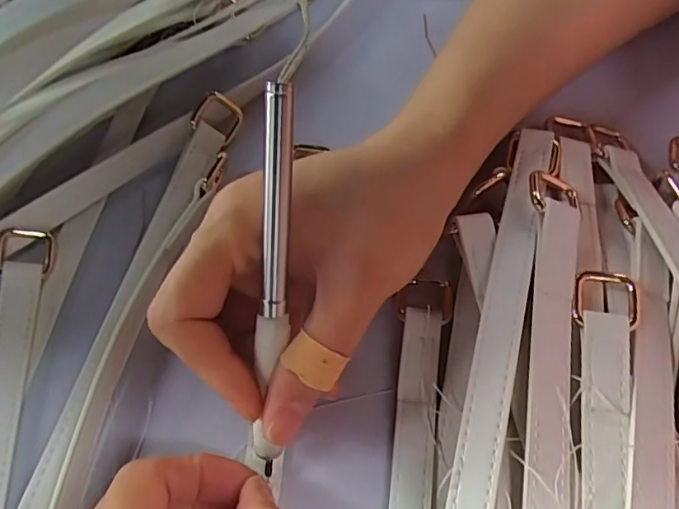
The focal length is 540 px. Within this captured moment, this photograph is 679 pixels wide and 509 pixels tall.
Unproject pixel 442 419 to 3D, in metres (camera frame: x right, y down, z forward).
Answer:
(0.039, 0.063, 0.204)

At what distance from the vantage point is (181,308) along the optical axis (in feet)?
0.544

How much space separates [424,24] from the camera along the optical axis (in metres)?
0.309

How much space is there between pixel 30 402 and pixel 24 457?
2.1cm

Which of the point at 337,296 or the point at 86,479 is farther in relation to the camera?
the point at 86,479

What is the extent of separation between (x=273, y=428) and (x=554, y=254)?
121 mm

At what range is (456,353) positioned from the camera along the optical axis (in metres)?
0.215

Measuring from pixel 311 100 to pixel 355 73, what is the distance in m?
0.030

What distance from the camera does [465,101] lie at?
0.212 m

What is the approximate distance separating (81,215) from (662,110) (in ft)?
0.945

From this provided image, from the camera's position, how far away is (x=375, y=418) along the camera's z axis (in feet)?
0.696

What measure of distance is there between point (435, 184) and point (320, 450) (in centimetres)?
11.1

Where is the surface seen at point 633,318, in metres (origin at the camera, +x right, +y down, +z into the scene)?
(0.106, 0.023, 0.194)

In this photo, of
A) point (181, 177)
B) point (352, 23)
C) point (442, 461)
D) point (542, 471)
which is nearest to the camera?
point (542, 471)

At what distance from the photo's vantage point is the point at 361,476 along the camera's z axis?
204 mm

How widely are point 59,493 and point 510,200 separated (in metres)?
0.208

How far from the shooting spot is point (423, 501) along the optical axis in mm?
192

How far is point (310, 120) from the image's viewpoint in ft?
1.003

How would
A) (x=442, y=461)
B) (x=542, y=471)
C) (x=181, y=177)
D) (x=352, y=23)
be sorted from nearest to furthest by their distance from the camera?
(x=542, y=471), (x=442, y=461), (x=181, y=177), (x=352, y=23)

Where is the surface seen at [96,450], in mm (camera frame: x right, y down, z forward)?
(-96, 78, 212)

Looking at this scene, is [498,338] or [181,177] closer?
[498,338]

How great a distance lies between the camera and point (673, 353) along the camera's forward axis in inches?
7.77

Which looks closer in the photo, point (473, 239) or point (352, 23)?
point (473, 239)
